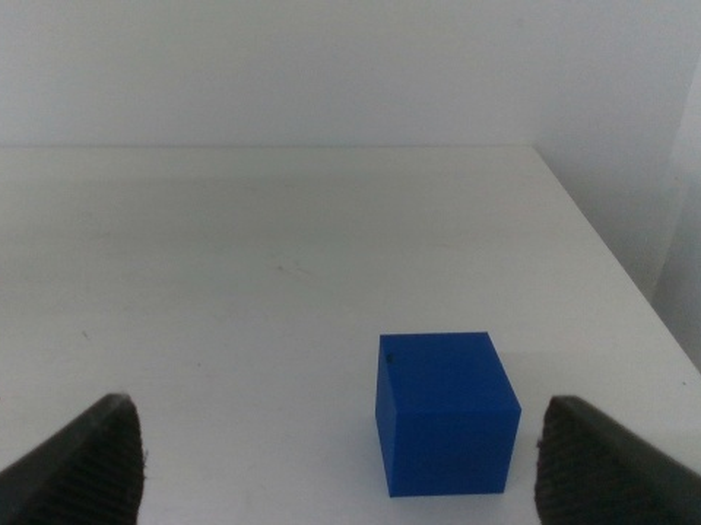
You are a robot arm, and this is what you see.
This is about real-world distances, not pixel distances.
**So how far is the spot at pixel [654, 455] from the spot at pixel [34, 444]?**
28.8 cm.

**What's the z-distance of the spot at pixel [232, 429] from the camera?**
31.6 cm.

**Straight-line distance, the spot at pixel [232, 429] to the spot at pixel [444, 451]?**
10.5 cm.

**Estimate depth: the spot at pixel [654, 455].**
9.6 cm.

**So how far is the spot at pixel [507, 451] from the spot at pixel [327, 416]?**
9.1 cm.

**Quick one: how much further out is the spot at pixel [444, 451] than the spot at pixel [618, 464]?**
17.6 cm.

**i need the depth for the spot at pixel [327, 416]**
32.6 cm.

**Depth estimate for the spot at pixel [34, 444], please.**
30.3 cm.

